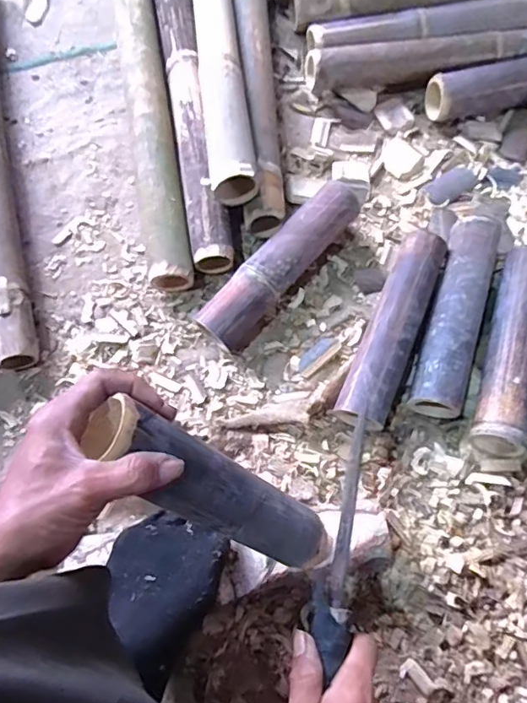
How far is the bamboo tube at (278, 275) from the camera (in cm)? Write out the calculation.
Opposite edges: (354, 182), (214, 338)
Actual size ≈ 26.8 cm
Size in the image = √((354 - 214)² + (338 - 182)²) = 210 px
Focal length ≈ 510 px
Depth = focal length · actual size / size in the image = 510 · 26.8 / 210 = 65.1 cm
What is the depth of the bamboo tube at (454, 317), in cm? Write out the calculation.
Opposite edges: (483, 217), (432, 417)
Actual size ≈ 25.9 cm
Size in the image = √((483 - 432)² + (417 - 217)²) = 206 px
Depth = focal length · actual size / size in the image = 510 · 25.9 / 206 = 64.1 cm
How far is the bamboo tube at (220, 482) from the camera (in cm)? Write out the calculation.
Opposite edges: (90, 416), (321, 562)
Actual size ≈ 23.1 cm
Size in the image = √((321 - 90)² + (562 - 416)²) = 273 px
Depth = focal length · actual size / size in the image = 510 · 23.1 / 273 = 43.2 cm
